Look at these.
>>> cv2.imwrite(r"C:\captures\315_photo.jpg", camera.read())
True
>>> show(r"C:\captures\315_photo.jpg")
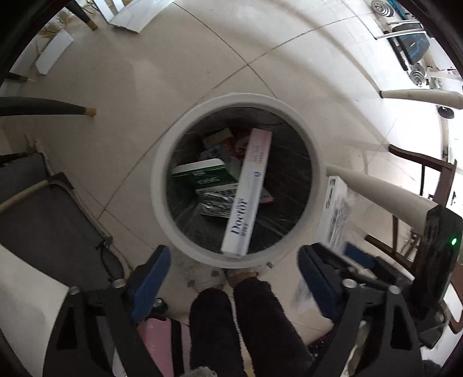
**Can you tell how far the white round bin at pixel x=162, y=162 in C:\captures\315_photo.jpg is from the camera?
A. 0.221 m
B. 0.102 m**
A.

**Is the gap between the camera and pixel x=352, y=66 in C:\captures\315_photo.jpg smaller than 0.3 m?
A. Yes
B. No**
B.

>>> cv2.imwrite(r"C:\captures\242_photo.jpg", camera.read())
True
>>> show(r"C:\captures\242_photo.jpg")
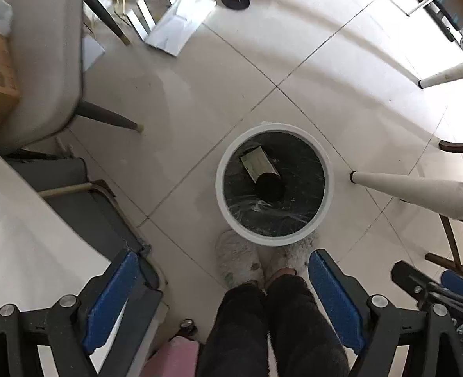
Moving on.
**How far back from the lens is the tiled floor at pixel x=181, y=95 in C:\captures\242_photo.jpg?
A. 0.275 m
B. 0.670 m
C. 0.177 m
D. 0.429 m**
B.

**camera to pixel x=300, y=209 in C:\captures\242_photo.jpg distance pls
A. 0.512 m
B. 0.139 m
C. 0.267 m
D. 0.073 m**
A.

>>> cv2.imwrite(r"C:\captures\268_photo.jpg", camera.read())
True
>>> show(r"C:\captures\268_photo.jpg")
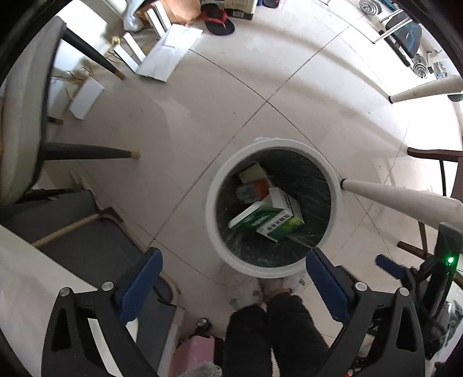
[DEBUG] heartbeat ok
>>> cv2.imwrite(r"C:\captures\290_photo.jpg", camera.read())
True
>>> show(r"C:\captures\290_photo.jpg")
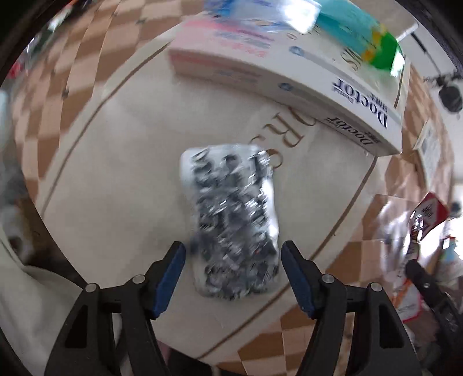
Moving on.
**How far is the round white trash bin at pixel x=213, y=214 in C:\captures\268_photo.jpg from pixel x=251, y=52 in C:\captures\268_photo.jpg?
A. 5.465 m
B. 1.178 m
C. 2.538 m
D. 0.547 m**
D.

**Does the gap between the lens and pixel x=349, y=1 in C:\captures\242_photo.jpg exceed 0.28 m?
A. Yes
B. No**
A.

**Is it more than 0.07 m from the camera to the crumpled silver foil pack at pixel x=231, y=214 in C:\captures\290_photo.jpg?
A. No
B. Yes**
B.

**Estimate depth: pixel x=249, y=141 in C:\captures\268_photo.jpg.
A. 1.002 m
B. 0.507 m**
B.

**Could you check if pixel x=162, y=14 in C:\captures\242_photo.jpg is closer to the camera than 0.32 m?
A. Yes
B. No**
B.

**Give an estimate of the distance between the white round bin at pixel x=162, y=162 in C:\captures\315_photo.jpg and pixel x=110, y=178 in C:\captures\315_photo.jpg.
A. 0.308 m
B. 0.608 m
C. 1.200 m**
A.

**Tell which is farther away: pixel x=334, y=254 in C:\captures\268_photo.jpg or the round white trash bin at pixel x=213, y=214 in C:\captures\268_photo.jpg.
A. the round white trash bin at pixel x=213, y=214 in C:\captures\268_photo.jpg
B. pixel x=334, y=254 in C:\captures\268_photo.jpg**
B.

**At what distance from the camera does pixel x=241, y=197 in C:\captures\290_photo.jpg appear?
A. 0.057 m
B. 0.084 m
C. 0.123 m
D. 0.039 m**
C.

